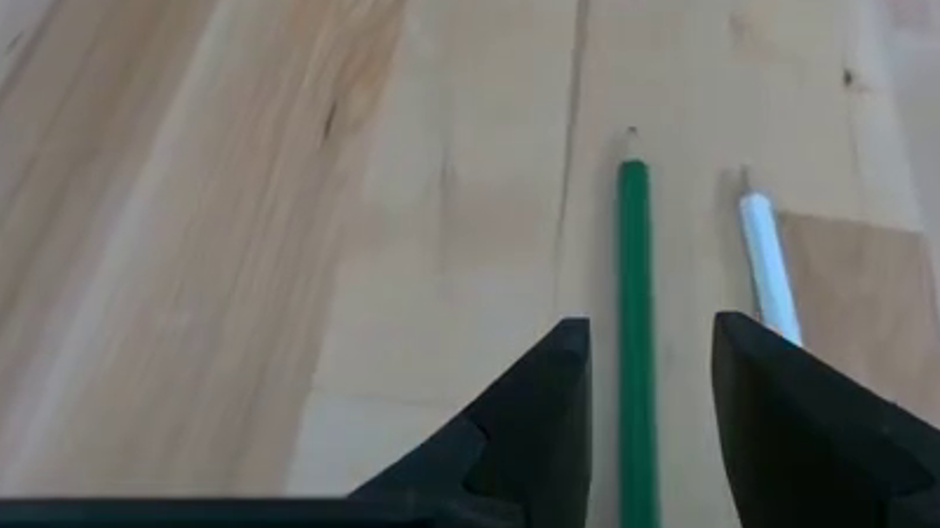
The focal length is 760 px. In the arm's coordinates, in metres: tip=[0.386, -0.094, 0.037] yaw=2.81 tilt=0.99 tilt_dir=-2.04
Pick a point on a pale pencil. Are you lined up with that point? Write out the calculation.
Pale pencil: pixel (764, 266)
Where the gripper would land if lowered straight down: (589, 443)
Offset right in the picture ≈ 0.038 m
Offset up in the picture ≈ 0.041 m
Picture right, in the arm's axes = (cos(yaw), sin(yaw)) = (cos(2.81), sin(2.81)) = (-0.946, 0.326)
Picture up, in the arm's axes = (-sin(yaw), cos(yaw)) = (-0.326, -0.946)
Move = offset right × picture right + offset up × picture up = 0.038 × (-0.946, 0.326) + 0.041 × (-0.326, -0.946) = (-0.049, -0.026) m
Target = tip + move = (0.386, -0.094) + (-0.049, -0.026) = (0.337, -0.120) m
Distance to move = √((-0.049)² + (-0.026)²) = 0.055 m
Lined up (within 0.02 m)? 0.055 ≥ 0.02, so no
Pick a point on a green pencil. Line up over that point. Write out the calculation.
Green pencil: pixel (633, 350)
Where the gripper would land if lowered straight down: (589, 443)
Offset right in the picture ≈ 0.008 m
Offset up in the picture ≈ 0.019 m
Picture right, in the arm's axes = (cos(yaw), sin(yaw)) = (cos(2.81), sin(2.81)) = (-0.946, 0.326)
Picture up, in the arm's axes = (-sin(yaw), cos(yaw)) = (-0.326, -0.946)
Move = offset right × picture right + offset up × picture up = 0.008 × (-0.946, 0.326) + 0.019 × (-0.326, -0.946) = (-0.014, -0.015) m
Target = tip + move = (0.386, -0.094) + (-0.014, -0.015) = (0.372, -0.109) m
Distance to move = √((-0.014)² + (-0.015)²) = 0.021 m
Lined up before the move (within 0.02 m)? 0.021 ≥ 0.02, so no
